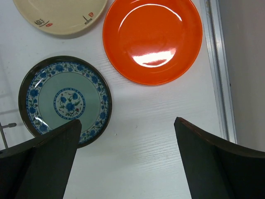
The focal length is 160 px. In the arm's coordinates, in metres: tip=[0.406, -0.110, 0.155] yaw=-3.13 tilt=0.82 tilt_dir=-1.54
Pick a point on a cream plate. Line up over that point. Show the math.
Cream plate: at (62, 14)
Where the gripper would land: (131, 108)
Error right in the picture ~ -0.107 m
Error up in the picture ~ 0.150 m
Picture right, in the arm's axes = (cos(yaw), sin(yaw)) = (cos(-3.13), sin(-3.13)) = (-1.000, -0.012)
Picture up, in the arm's axes = (-sin(yaw), cos(yaw)) = (0.012, -1.000)
Move = error right * picture right + error up * picture up = -0.107 * (-1.000, -0.012) + 0.150 * (0.012, -1.000) = (0.109, -0.149) m
Target = tip + move = (0.406, -0.110) + (0.109, -0.149) = (0.515, -0.259) m
Distance to move = sqrt(0.109**2 + (-0.149)**2) = 0.185 m
Lined up before moving (within 0.02 m)? 0.185 >= 0.02, so no
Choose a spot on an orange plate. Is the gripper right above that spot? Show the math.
Orange plate: at (152, 39)
Where the gripper would land: (131, 108)
Error right in the picture ~ 0.035 m
Error up in the picture ~ 0.110 m
Picture right, in the arm's axes = (cos(yaw), sin(yaw)) = (cos(-3.13), sin(-3.13)) = (-1.000, -0.012)
Picture up, in the arm's axes = (-sin(yaw), cos(yaw)) = (0.012, -1.000)
Move = error right * picture right + error up * picture up = 0.035 * (-1.000, -0.012) + 0.110 * (0.012, -1.000) = (-0.034, -0.110) m
Target = tip + move = (0.406, -0.110) + (-0.034, -0.110) = (0.372, -0.220) m
Distance to move = sqrt((-0.034)**2 + (-0.110)**2) = 0.115 m
Lined up (within 0.02 m)? 0.115 >= 0.02, so no
